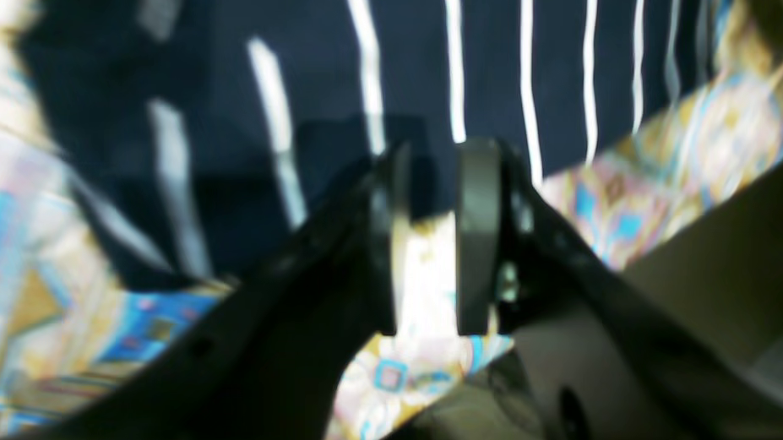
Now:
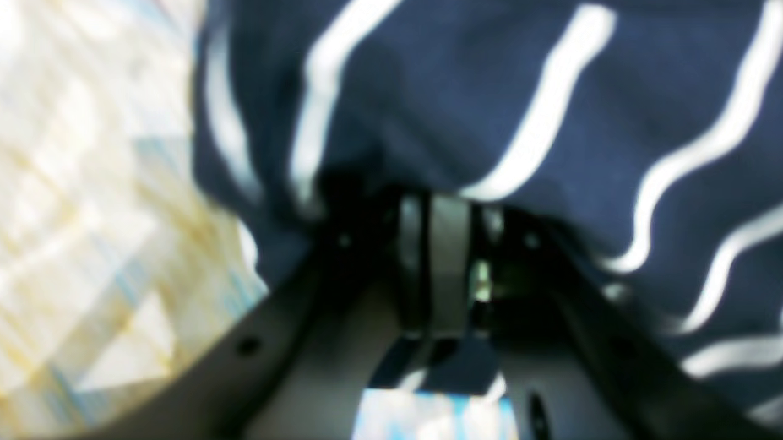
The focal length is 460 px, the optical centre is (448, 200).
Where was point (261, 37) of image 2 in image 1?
moved
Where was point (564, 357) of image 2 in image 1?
on the gripper
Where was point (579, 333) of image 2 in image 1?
on the gripper
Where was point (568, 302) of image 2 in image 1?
on the gripper
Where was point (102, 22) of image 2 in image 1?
out of view
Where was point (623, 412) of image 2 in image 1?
on the gripper
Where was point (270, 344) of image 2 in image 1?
on the gripper
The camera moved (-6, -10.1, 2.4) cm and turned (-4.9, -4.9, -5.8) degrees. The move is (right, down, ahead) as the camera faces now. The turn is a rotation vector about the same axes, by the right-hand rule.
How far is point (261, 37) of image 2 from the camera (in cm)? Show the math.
In image 1: it moved, so can't triangulate
Depth by eye ≈ 9.1 cm
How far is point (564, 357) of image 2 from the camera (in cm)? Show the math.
In image 1: it moves with the camera, so can't triangulate
Depth by eye ≈ 6.9 cm
